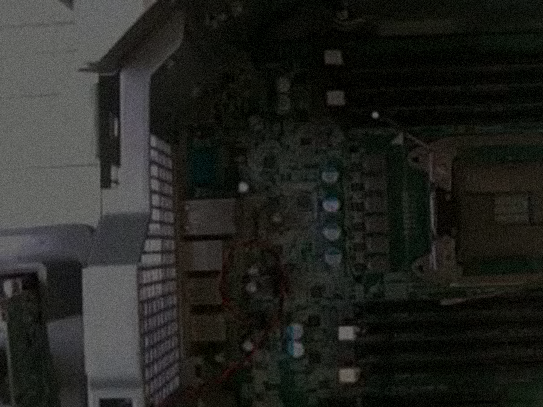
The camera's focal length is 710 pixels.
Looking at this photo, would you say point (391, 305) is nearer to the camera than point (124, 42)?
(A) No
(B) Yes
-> A
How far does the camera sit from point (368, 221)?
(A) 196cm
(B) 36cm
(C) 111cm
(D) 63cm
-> B
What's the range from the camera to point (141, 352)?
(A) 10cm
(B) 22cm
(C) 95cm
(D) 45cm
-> B
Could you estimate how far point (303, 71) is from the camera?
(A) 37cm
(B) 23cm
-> A
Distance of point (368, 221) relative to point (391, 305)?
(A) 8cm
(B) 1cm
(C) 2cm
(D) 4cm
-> D
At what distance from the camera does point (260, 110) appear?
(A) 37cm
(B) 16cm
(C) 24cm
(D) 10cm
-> A
